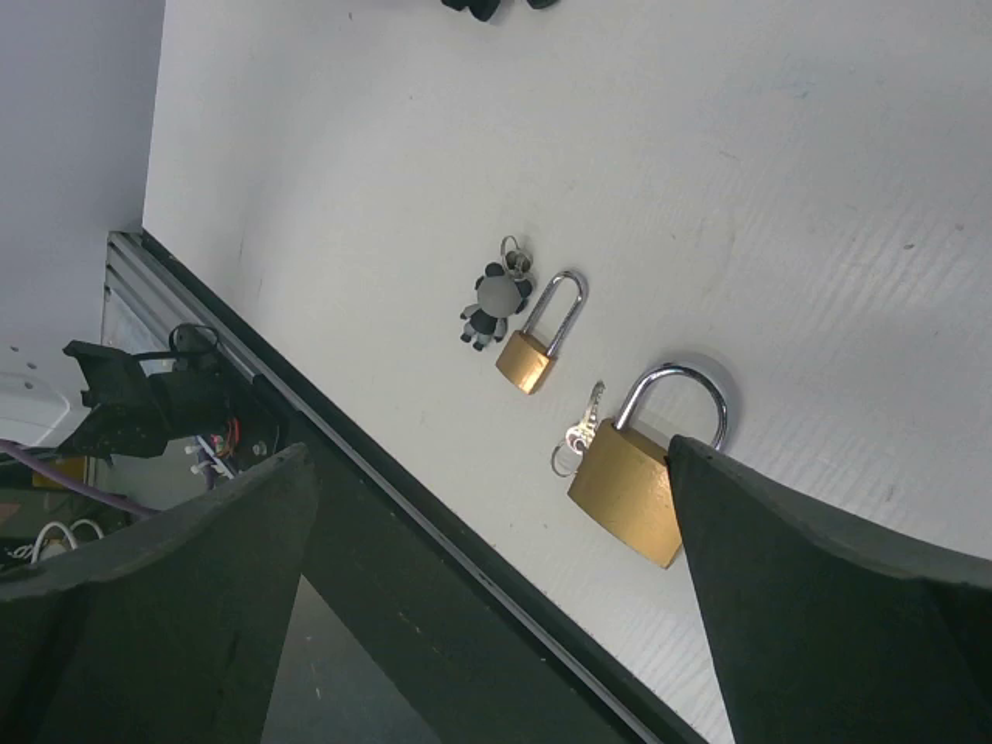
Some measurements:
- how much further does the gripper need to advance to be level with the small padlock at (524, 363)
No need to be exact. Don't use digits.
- Fifteen centimetres
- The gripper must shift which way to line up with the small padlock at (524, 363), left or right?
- Right
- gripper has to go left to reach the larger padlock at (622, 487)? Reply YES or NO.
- NO
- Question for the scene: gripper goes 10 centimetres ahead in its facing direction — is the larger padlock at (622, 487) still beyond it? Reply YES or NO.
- NO
